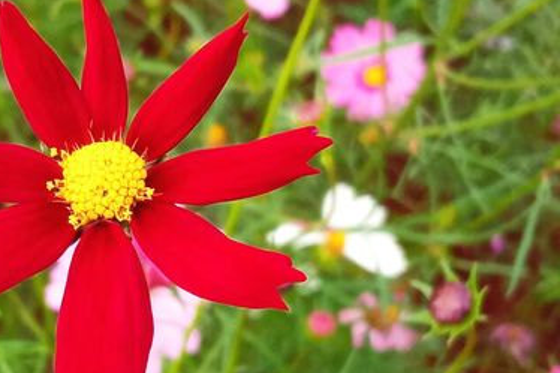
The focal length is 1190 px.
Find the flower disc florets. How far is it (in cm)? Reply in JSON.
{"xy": [101, 182], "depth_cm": 19.3}
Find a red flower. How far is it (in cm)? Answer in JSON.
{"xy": [102, 201], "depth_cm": 19.3}
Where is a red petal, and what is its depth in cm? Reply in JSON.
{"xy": [104, 324], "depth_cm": 18.9}
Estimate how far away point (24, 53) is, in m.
0.196
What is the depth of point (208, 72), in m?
0.195
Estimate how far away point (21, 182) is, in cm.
19.7
